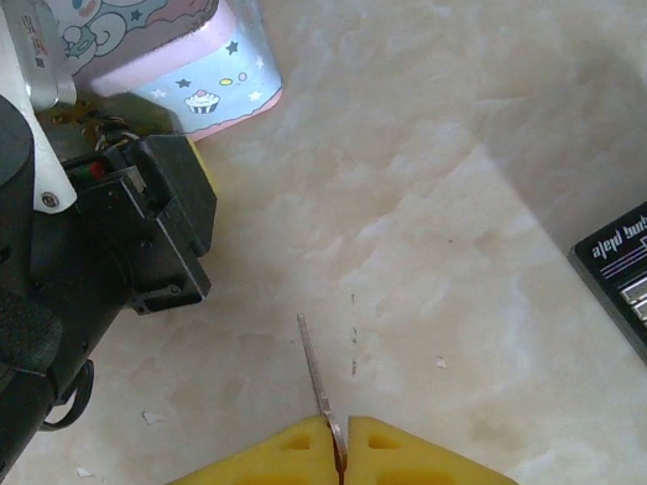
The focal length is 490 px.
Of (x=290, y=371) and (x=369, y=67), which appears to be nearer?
(x=290, y=371)

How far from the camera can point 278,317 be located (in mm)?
243

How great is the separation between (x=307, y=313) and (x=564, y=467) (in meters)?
0.129

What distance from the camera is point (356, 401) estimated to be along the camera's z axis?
0.728ft

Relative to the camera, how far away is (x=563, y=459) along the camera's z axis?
0.191 meters

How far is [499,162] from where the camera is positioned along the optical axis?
0.735 feet

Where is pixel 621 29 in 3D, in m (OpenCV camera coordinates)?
(0.135, -0.096, 0.219)

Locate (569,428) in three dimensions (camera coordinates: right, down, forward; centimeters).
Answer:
(10.0, 7.6, 19.2)

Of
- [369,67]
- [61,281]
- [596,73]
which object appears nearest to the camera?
[61,281]

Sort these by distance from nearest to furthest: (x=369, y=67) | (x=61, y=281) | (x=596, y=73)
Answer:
(x=61, y=281) → (x=596, y=73) → (x=369, y=67)

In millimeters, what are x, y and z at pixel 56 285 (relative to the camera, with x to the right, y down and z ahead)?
(-87, 14, 159)

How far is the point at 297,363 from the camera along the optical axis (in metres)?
0.235

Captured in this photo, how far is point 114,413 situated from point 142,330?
0.047 meters

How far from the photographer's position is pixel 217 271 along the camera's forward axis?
10.22 inches

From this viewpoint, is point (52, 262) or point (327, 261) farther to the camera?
point (327, 261)

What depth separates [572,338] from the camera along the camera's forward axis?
199 mm

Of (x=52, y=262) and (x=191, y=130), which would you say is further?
(x=191, y=130)

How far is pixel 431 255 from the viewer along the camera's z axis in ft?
0.739

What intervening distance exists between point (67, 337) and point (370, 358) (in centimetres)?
12.7

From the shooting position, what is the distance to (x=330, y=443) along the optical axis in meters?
0.078

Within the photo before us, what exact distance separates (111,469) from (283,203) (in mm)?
169

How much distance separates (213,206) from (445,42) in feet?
0.463

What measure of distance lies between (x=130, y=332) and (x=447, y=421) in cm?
17.5
